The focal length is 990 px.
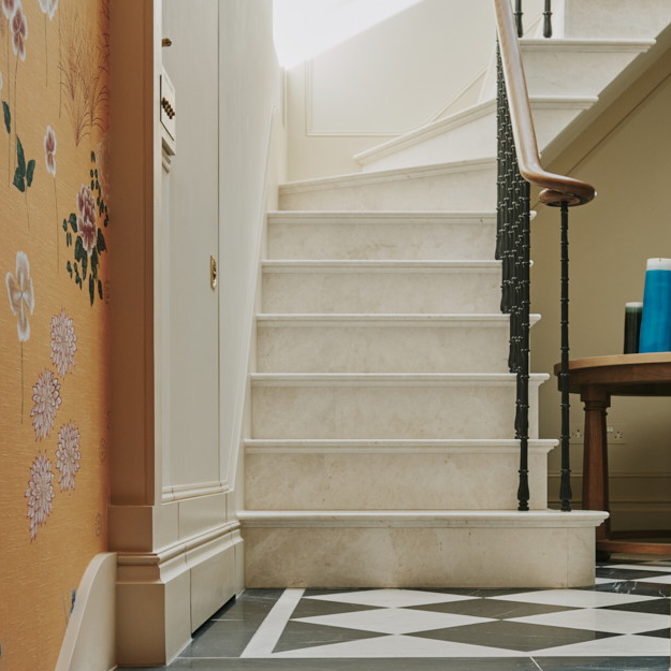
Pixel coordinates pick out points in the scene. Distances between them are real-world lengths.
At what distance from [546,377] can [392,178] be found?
1.37 m

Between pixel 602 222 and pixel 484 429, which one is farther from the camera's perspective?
pixel 602 222

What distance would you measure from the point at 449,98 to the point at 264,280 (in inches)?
72.3

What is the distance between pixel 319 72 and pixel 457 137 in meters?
1.02

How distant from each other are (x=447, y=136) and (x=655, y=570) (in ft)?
6.76

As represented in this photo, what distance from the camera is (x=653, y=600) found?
7.32 feet

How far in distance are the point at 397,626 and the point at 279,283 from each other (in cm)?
166

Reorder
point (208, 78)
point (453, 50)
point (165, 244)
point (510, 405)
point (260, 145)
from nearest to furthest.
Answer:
point (165, 244) → point (208, 78) → point (510, 405) → point (260, 145) → point (453, 50)

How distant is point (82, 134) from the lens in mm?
1483

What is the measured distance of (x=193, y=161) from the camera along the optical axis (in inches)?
82.2

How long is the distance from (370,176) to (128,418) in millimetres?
2438

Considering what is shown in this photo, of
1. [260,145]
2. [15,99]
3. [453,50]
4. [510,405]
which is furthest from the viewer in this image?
[453,50]

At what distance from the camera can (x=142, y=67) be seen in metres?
1.66

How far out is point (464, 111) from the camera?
13.1ft

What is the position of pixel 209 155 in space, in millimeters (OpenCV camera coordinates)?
(-288, -415, 2308)

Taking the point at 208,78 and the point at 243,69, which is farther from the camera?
the point at 243,69

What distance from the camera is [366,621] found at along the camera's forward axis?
1988 millimetres

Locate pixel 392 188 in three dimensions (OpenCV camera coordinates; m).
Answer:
(0.22, -0.58, 3.89)

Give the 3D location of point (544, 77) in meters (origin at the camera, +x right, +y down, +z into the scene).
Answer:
(0.75, -0.92, 3.53)

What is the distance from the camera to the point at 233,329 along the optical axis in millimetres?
2654

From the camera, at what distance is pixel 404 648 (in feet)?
5.55

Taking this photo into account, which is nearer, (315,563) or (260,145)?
(315,563)

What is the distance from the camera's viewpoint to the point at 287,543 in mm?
2496
